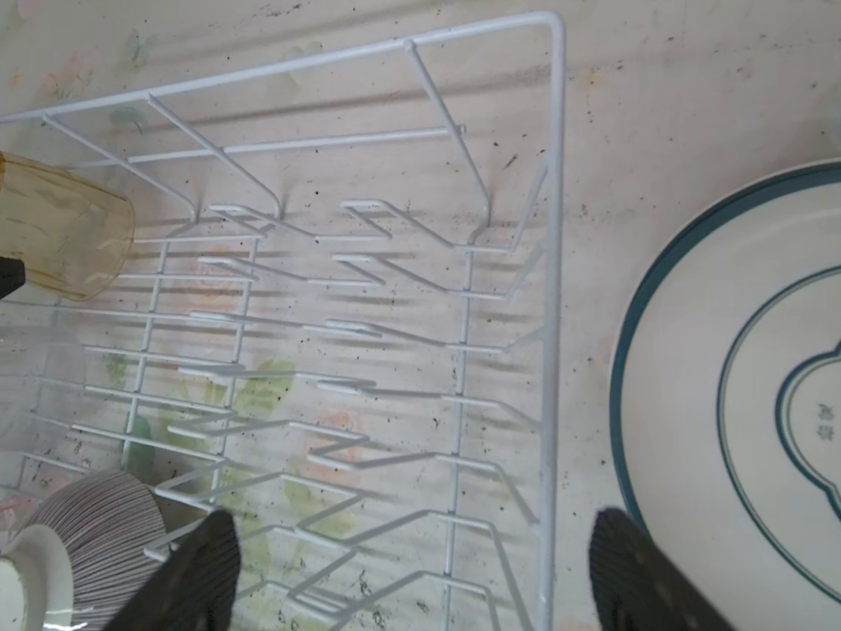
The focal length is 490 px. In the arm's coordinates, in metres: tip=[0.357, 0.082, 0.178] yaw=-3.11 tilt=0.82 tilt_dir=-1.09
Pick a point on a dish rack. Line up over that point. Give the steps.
Dish rack: pixel (318, 338)
Going straight down, the gripper lands at: (550, 448)
Offset right in the image ≈ -0.139 m
Offset up in the image ≈ 0.056 m
Image right, in the arm's axes = (cos(yaw), sin(yaw)) = (cos(-3.11), sin(-3.11)) = (-1.000, -0.032)
Image up, in the arm's axes = (-sin(yaw), cos(yaw)) = (0.032, -1.000)
Move = offset right × image right + offset up × image up = -0.139 × (-1.000, -0.032) + 0.056 × (0.032, -1.000) = (0.141, -0.052) m
Goal = tip + move = (0.357, 0.082) + (0.141, -0.052) = (0.498, 0.030) m
Length of the move = √(0.141² + (-0.052)²) = 0.150 m
Lined up before moving (within 0.02 m)? 0.150 ≥ 0.02, so no
